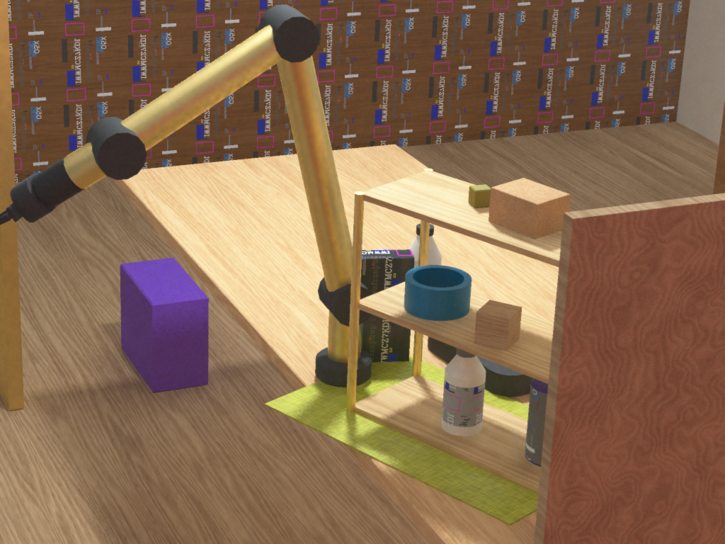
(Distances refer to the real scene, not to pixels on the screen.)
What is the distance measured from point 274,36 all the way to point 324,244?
34.5cm

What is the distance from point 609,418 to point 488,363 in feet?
2.660

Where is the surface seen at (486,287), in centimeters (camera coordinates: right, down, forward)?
(22.3, 2.9, 305.1)

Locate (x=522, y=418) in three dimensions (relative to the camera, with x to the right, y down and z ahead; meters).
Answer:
(0.241, 0.221, 2.551)

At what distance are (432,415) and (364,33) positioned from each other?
334.7 centimetres

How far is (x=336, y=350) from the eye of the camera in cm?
264.3

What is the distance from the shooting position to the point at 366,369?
265.2 cm

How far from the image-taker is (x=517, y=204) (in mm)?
2306

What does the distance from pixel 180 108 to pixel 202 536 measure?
4.598 ft

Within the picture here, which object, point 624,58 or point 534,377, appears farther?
point 624,58

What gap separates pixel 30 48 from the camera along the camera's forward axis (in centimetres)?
530.8

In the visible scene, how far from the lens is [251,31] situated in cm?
557.4

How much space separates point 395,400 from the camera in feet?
8.503

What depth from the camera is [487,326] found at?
2.367 m

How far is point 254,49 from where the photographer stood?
238.5cm

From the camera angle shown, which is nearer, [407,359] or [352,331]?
[352,331]

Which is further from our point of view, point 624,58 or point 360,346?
point 624,58
